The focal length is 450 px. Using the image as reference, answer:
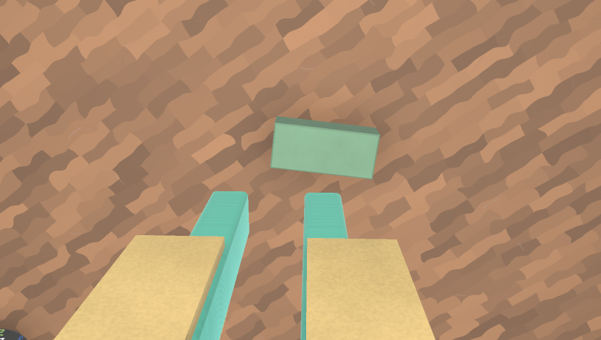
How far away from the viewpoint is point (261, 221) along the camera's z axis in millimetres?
441

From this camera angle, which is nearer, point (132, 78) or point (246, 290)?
point (132, 78)

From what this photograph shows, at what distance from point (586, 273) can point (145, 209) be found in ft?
1.450

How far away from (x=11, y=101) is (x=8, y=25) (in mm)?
65

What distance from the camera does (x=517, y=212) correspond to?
0.435 m

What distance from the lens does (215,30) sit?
385 millimetres

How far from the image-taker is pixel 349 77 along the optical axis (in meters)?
0.396

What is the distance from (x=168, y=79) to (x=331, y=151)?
15.6 cm

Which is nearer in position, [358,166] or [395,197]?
[358,166]

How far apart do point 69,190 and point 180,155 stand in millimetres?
115

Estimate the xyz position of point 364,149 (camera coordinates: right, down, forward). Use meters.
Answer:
(0.055, -0.018, 0.387)

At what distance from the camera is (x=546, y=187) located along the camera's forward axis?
427mm

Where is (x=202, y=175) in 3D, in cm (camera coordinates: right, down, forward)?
(-9.2, 0.5, 42.6)

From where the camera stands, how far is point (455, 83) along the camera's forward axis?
1.303 feet

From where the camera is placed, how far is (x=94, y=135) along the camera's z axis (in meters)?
0.415

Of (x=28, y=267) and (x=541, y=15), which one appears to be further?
(x=28, y=267)

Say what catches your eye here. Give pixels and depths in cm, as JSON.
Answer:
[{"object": "block", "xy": [324, 147], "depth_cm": 38.7}]

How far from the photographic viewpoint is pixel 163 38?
1.270 ft
